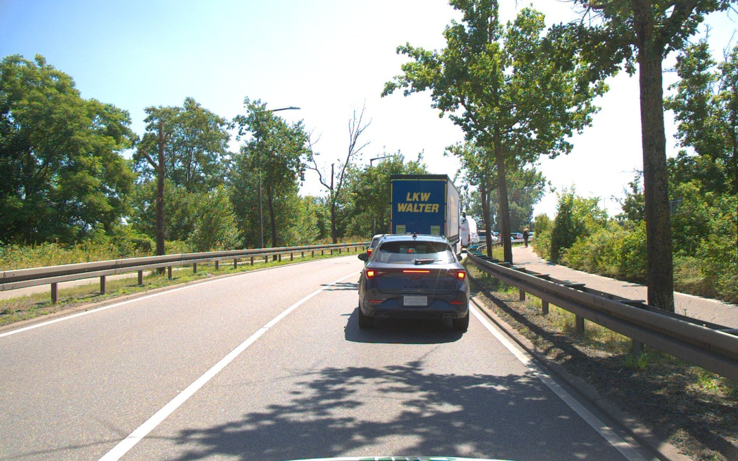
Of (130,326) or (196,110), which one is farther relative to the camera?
(196,110)

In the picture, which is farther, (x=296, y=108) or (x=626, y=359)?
(x=296, y=108)

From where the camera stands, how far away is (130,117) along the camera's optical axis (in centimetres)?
3934

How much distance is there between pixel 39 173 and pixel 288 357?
113 feet

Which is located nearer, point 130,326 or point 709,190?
point 130,326

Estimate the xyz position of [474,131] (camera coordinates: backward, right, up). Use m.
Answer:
(-19.65, 3.14, 2.87)

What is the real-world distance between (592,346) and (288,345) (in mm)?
3848

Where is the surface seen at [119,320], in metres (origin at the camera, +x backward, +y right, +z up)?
(-10.33, -4.25, -1.49)

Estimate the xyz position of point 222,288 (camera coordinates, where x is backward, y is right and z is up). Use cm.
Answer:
(-1630, -401, -155)

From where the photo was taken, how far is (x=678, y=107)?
1745 cm

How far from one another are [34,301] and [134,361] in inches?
281

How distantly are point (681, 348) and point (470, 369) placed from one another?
2.48 m

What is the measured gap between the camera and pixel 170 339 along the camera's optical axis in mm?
8661

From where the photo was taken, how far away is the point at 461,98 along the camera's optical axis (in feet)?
65.5

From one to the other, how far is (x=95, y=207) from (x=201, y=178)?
937 inches

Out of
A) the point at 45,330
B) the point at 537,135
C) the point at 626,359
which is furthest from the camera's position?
the point at 537,135

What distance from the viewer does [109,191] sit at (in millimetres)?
35378

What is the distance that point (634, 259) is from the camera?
16603 millimetres

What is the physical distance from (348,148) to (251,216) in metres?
8.68

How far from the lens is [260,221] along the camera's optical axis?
126 feet

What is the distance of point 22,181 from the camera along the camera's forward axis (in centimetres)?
3246

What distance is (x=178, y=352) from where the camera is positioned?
7647 mm

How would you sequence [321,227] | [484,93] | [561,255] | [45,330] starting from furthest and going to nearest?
[321,227], [561,255], [484,93], [45,330]
